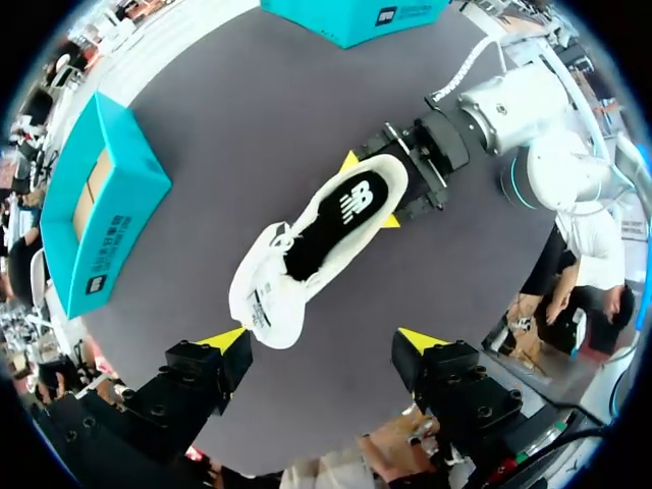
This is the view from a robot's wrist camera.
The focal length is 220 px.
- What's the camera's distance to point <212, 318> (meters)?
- 0.321 meters
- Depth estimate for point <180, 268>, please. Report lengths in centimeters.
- 31.1 centimeters
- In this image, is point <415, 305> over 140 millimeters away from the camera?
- yes
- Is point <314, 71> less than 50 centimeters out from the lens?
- yes
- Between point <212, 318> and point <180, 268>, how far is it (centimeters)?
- 10.2 centimeters
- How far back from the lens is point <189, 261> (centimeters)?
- 31.1 centimeters
